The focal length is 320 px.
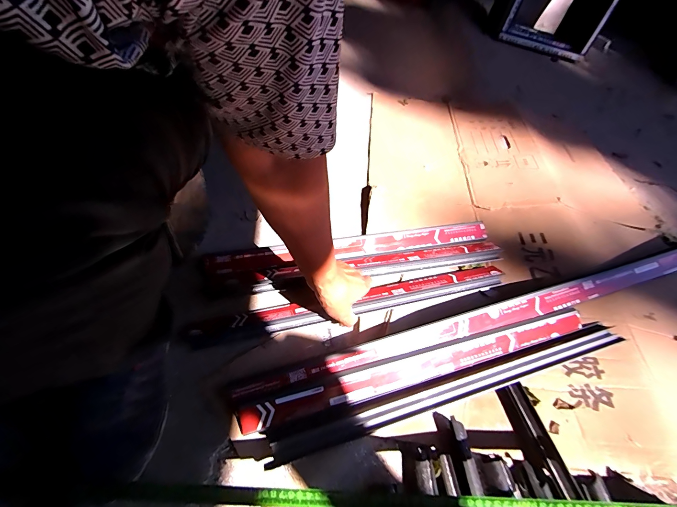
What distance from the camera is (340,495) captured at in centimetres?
35.8

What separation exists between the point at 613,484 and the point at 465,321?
29.4 cm

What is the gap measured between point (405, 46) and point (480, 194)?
50.42 inches

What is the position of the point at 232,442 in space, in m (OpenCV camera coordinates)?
(-0.147, 0.264, 0.446)

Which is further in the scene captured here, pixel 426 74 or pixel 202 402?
pixel 426 74

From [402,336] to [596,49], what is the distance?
2.623m

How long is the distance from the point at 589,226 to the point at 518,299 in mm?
359

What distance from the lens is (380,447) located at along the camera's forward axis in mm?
474

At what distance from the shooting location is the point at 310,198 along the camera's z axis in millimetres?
359

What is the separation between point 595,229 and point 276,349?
0.789 metres

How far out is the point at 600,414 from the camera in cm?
51.6

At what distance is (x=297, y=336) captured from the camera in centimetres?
55.6

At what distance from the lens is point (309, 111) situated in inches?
8.96

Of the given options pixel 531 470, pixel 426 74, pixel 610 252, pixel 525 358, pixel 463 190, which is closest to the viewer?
pixel 531 470

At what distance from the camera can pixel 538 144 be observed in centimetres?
100.2

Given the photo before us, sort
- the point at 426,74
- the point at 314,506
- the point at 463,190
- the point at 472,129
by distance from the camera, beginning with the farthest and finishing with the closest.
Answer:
1. the point at 426,74
2. the point at 472,129
3. the point at 463,190
4. the point at 314,506

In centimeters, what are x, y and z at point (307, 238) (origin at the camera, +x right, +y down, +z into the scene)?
(-4.0, -1.9, 41.5)

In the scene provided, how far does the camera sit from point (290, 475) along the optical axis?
0.432 meters

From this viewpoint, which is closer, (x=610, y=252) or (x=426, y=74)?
(x=610, y=252)

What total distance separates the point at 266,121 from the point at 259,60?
53mm

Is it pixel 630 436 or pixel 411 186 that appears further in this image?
pixel 411 186

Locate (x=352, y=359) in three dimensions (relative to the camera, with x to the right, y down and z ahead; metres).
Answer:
(0.023, 0.171, 0.514)

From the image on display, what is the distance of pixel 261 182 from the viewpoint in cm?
33.2
